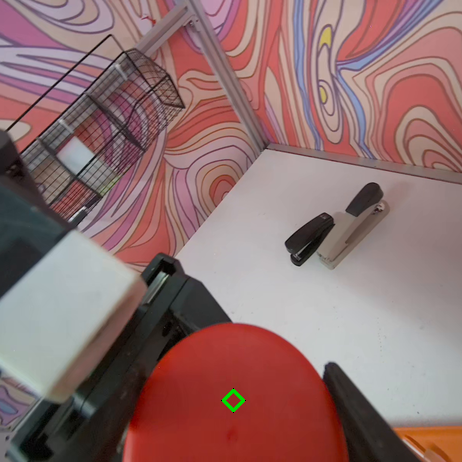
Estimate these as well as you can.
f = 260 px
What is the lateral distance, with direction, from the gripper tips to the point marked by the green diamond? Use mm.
left by 2
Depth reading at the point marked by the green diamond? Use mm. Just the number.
75
